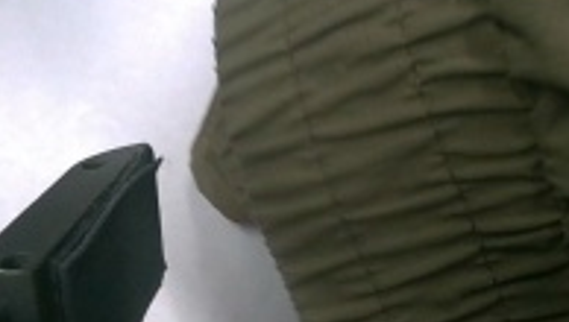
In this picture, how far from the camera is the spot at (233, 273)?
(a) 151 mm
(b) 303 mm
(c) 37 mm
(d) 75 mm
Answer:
a
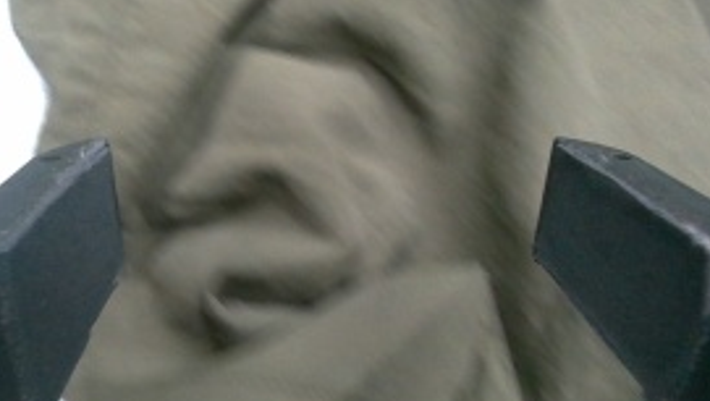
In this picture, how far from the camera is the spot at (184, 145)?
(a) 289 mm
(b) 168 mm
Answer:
b
